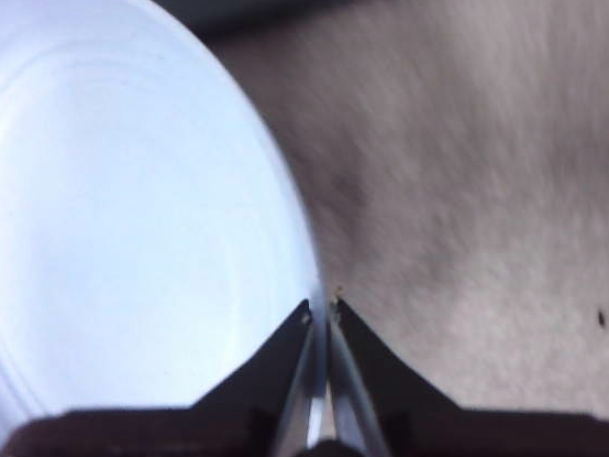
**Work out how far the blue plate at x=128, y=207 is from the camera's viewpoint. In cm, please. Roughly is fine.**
around 18 centimetres

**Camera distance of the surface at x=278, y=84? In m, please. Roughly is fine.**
around 0.24 metres

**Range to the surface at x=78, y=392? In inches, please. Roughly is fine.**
around 8 inches

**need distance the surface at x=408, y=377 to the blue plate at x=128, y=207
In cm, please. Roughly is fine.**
around 12 centimetres

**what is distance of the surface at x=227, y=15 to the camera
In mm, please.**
around 243 millimetres

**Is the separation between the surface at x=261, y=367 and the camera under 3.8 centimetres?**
no

